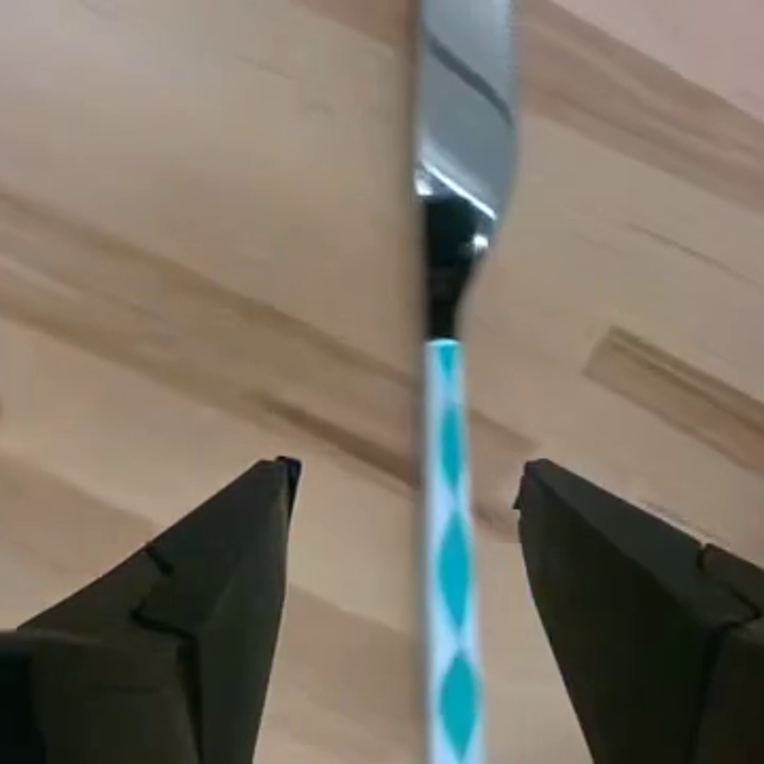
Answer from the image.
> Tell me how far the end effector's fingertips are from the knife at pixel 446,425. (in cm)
3.5 cm.
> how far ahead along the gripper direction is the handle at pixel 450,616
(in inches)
1.1 in.
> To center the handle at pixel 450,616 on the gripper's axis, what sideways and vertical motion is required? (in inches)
0.4 in to the right and 1.8 in down.
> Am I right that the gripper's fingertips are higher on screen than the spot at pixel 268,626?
Yes.
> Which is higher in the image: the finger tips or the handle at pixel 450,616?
The finger tips.
